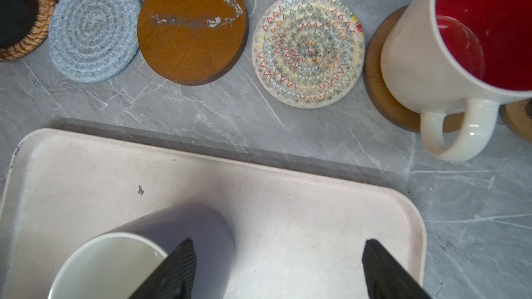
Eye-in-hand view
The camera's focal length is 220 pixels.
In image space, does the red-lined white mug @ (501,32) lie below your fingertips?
no
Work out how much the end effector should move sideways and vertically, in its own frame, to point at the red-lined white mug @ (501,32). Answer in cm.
16.1 to the right, 7.0 up
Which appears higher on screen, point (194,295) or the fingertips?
the fingertips
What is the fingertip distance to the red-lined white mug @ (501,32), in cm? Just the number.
20.6
